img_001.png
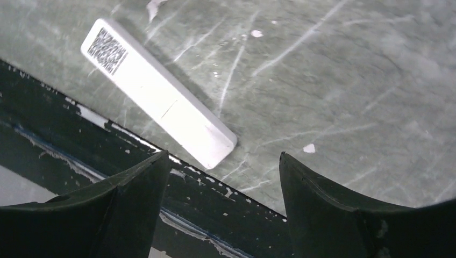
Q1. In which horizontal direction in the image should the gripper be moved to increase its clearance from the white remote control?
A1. Right.

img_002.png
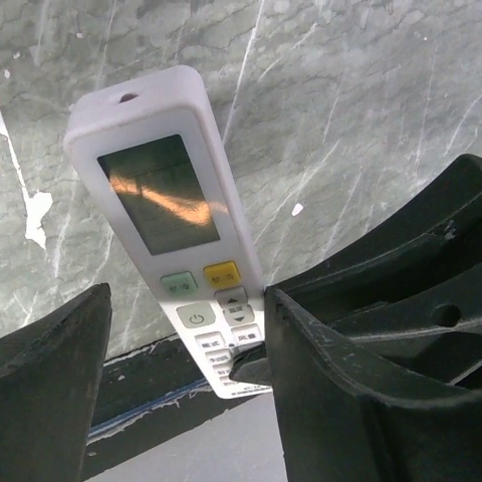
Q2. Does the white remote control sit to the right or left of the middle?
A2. Left.

